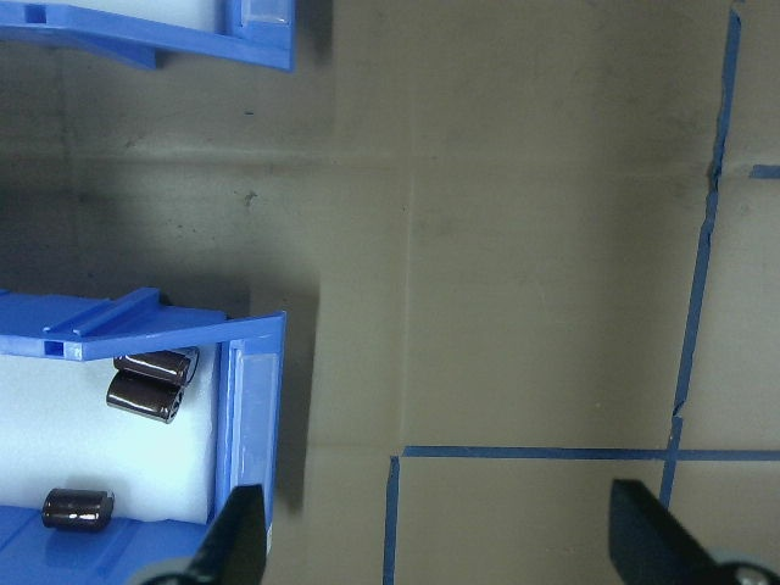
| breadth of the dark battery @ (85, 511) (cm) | 2.9 |
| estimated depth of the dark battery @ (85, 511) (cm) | 43.3 |
